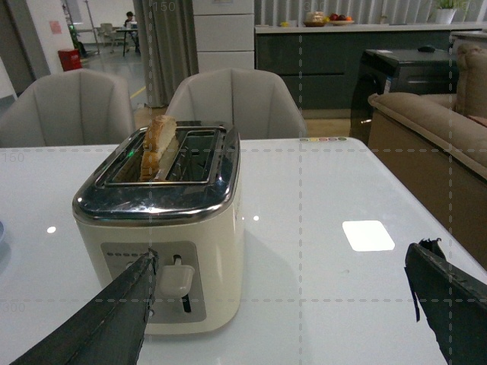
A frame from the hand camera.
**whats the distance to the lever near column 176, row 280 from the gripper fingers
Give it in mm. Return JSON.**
{"estimate_mm": 172}

